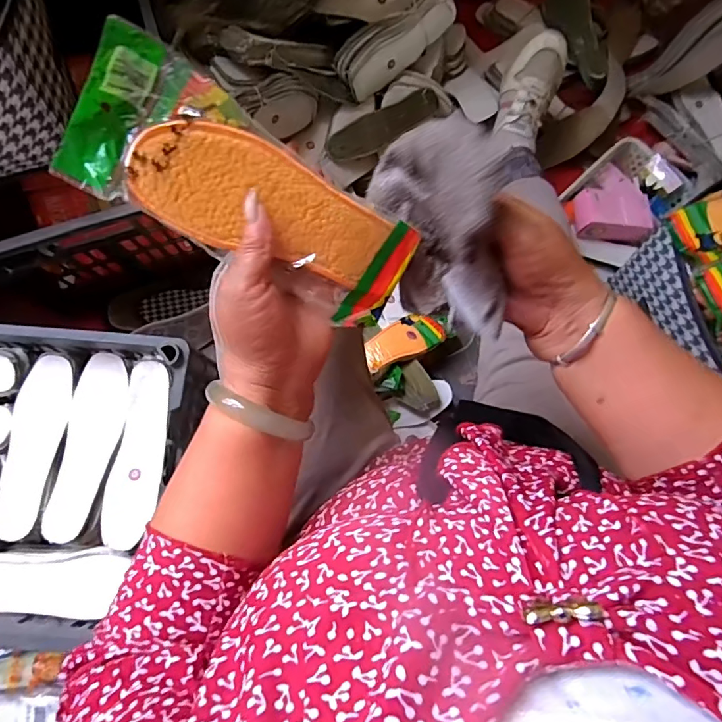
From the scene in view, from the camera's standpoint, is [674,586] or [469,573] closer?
[674,586]

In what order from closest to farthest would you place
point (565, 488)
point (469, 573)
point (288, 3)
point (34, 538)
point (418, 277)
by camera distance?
point (469, 573), point (565, 488), point (418, 277), point (34, 538), point (288, 3)

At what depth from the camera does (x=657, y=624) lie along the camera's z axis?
0.174 meters

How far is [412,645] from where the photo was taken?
18.3cm

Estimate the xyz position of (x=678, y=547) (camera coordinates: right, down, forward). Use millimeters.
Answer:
(141, 82, 214)

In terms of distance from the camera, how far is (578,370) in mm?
324

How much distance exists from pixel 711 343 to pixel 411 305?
1.338 feet

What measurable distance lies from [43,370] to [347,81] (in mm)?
680

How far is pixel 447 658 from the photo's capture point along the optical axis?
18.4 cm

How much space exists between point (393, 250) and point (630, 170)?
0.768m

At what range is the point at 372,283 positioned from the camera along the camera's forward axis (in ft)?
1.060

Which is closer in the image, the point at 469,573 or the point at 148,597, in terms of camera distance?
the point at 469,573

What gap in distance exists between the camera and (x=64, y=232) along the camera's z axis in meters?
0.660

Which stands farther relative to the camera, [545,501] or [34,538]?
[34,538]

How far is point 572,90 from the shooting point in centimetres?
93.5

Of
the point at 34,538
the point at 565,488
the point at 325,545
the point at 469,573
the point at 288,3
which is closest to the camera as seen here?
the point at 469,573

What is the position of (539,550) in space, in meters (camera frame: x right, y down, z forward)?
(0.083, 0.088, 0.226)

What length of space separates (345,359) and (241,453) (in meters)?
0.173

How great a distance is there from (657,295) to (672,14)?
2.536 ft

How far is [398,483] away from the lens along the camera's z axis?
0.321m

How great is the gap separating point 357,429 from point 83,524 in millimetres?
393

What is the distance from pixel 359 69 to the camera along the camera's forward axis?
32.63 inches

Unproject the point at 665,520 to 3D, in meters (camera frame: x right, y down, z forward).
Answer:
(0.145, 0.076, 0.231)
